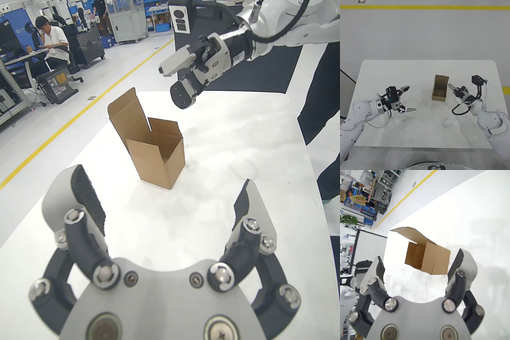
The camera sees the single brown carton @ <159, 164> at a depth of 0.286 m.
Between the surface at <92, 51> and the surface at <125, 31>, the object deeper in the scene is the surface at <125, 31>.
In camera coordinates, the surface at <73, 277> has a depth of 0.243 m.
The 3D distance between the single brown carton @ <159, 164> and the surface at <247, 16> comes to 0.269 m.
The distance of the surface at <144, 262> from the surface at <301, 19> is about 0.457 m.
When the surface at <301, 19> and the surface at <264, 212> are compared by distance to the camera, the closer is the surface at <264, 212>.
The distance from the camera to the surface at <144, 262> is 0.251 m.
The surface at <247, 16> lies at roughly 0.222 m from the camera.
